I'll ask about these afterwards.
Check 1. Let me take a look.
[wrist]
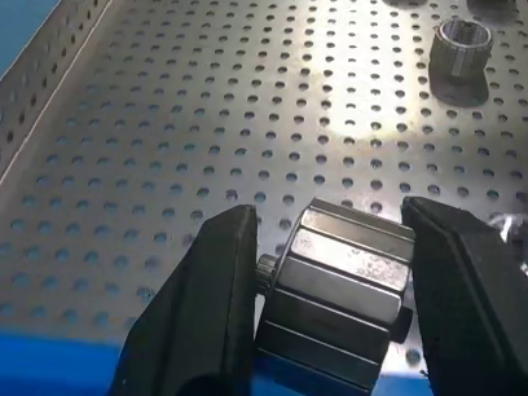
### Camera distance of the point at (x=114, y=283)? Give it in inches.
About 9.6 in.

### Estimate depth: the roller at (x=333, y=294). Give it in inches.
It's roughly 3.6 in from the lens.

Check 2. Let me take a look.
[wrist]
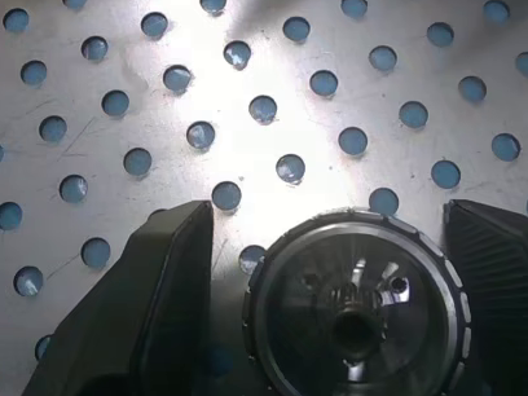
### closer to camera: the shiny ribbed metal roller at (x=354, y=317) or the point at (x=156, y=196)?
Looks like the shiny ribbed metal roller at (x=354, y=317).

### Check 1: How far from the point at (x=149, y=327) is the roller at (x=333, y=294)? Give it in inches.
Roughly 1.3 in in a straight line.

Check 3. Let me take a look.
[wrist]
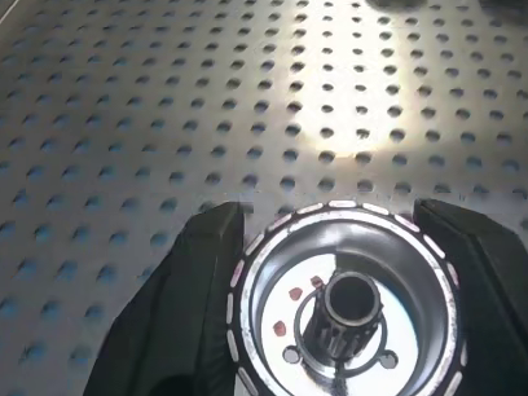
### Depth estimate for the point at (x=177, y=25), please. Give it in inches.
The point at (x=177, y=25) sits about 11.3 in away.

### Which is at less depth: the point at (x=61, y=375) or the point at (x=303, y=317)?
The point at (x=303, y=317), I think.

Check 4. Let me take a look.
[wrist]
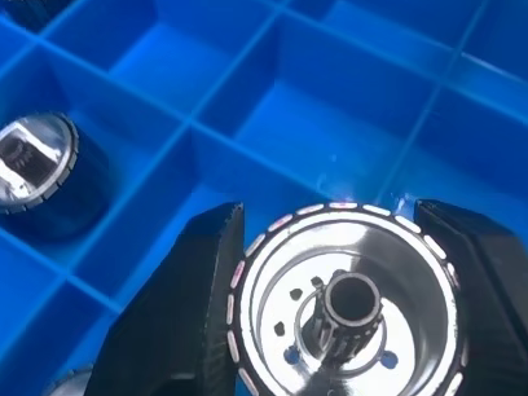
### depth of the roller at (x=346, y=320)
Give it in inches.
About 3.2 in from the camera.

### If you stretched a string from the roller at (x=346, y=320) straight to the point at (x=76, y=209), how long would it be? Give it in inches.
About 4.1 in, straight-line.

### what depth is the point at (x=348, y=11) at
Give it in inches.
Somewhere near 7.9 in.

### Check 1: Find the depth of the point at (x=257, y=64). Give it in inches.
It's about 13.2 in away.

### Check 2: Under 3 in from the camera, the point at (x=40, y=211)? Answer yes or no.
no

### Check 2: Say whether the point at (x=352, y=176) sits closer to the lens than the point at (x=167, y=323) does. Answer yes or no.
no

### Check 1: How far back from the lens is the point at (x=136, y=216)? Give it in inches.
Depth: 10.4 in.

